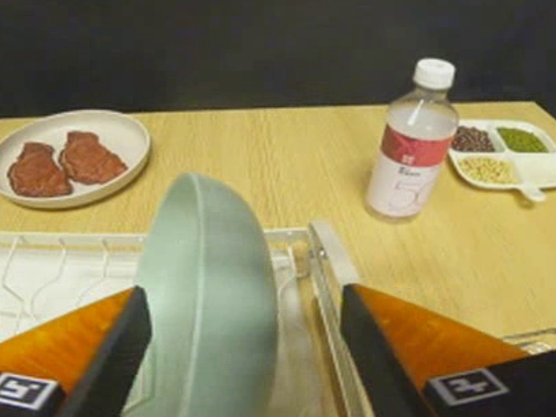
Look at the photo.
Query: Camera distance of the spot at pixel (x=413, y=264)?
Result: 38.5 cm
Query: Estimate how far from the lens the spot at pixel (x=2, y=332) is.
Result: 30.7 cm
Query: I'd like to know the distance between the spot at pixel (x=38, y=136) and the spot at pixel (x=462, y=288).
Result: 53.5 cm
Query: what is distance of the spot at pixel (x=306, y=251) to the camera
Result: 38.2 cm
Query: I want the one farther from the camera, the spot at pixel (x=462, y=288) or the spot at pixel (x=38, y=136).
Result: the spot at pixel (x=38, y=136)
